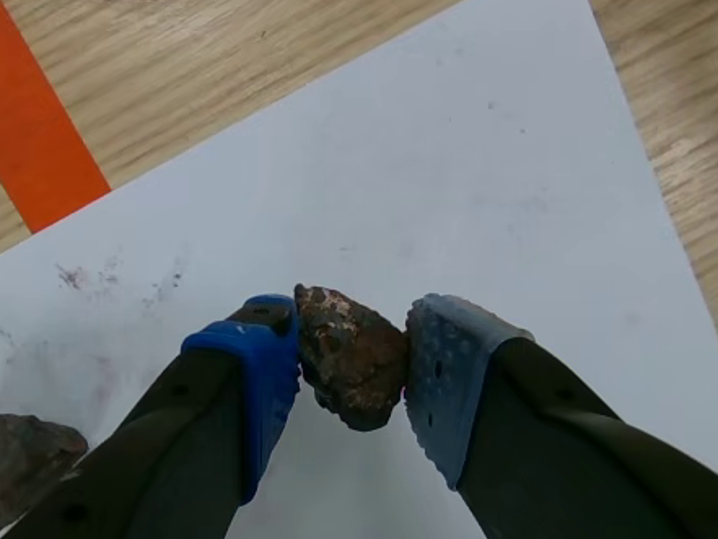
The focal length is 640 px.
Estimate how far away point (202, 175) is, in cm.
14.4
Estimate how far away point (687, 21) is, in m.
0.15
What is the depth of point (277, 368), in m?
0.12
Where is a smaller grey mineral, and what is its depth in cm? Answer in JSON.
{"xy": [17, 464], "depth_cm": 12.8}
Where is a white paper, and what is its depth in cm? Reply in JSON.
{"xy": [474, 170], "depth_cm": 15.3}
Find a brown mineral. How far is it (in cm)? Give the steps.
Pixel: (350, 355)
Edge pixels: (351, 300), (351, 429)
Apparent span = 429 - 300 = 129 px
True span: about 2.8 cm
Depth = focal length * true span / apparent span = 640 * 2.8 / 129 = 13.9 cm
